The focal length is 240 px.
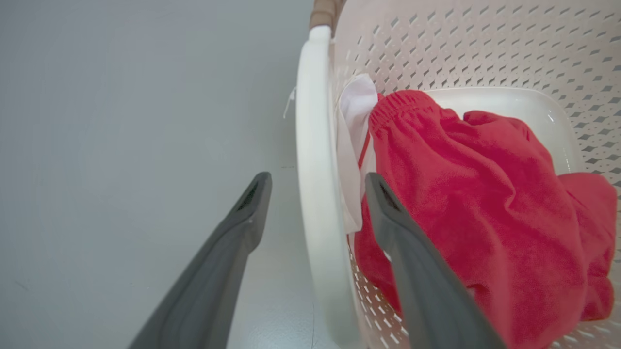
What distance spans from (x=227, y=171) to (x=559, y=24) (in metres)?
0.289

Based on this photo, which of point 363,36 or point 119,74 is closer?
point 363,36

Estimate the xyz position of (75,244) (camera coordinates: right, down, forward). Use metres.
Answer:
(-0.222, 0.075, 0.215)

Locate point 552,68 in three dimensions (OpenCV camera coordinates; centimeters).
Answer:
(20.4, -8.3, 18.9)

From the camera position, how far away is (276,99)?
9.51 inches

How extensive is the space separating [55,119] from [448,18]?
0.370 m

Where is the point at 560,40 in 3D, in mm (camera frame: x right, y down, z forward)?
(190, -95, 168)

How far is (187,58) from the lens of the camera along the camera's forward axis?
0.248 m

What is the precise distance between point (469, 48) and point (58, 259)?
1.326ft

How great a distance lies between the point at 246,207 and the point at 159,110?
0.691 feet

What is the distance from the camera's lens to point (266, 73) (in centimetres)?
24.6

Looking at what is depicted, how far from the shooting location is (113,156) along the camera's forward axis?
22.9cm

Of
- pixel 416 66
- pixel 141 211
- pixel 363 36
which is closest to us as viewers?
pixel 363 36

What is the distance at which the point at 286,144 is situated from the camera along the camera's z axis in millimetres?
234

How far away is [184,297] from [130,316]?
22.3cm

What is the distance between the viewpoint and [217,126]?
0.774 feet

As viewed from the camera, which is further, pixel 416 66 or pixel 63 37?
pixel 63 37

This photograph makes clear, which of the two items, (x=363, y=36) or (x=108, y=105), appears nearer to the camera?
(x=363, y=36)

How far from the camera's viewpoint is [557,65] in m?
0.185

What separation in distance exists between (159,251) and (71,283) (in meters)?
0.090

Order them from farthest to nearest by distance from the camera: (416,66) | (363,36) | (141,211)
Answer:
(141,211) → (416,66) → (363,36)

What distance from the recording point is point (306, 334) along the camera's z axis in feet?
0.673

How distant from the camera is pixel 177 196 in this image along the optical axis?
0.224 metres
